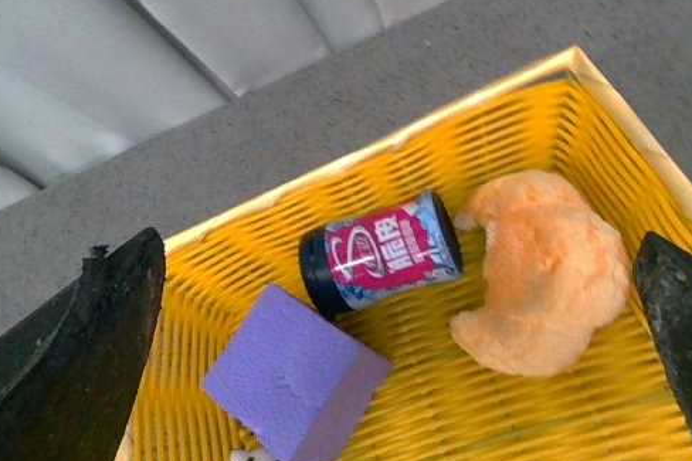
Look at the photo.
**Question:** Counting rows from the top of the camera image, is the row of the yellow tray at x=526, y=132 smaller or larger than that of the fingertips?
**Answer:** Smaller

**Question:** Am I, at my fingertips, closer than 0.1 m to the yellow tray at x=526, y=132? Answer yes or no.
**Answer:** No

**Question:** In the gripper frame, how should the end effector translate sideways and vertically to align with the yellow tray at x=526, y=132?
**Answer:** Right by 0.090 m and down by 0.078 m

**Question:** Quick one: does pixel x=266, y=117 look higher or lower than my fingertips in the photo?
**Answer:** Higher

